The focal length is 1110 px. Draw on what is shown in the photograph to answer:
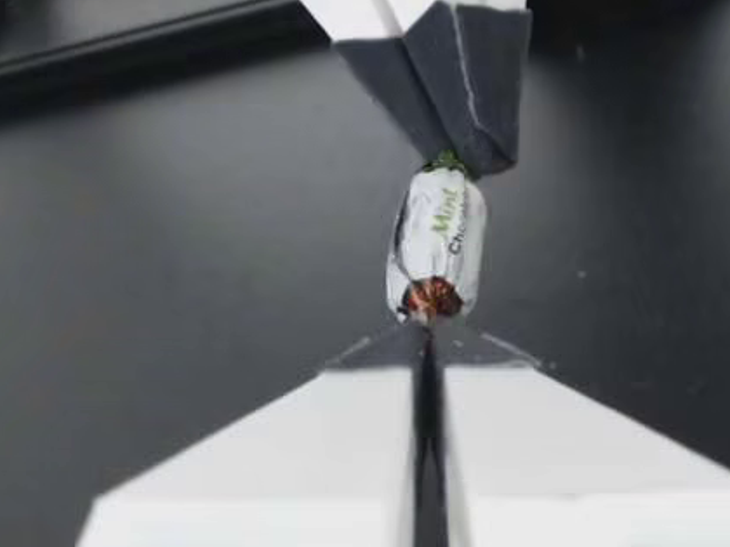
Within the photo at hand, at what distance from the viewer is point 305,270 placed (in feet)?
1.565

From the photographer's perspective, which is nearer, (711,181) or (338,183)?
(711,181)

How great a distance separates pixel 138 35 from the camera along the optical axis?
644 mm

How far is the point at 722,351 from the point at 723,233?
5.8 cm

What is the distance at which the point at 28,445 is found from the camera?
0.459m

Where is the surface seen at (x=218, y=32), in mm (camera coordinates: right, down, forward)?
(-82, -136, 633)

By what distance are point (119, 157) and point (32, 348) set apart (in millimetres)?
132

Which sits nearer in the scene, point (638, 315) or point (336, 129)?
point (638, 315)

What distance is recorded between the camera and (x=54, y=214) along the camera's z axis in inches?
22.65

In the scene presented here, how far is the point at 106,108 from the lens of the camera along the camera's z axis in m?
0.634

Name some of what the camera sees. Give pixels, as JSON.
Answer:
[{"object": "candy", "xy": [438, 240]}]

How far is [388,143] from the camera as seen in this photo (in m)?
0.520

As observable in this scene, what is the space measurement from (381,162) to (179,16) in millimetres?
194

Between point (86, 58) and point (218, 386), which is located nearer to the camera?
point (218, 386)

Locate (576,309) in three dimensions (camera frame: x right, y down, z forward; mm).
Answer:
(78, 14, 408)

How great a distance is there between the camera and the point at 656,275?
0.406m

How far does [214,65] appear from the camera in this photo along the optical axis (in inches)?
24.78

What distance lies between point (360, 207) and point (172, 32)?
0.207 metres
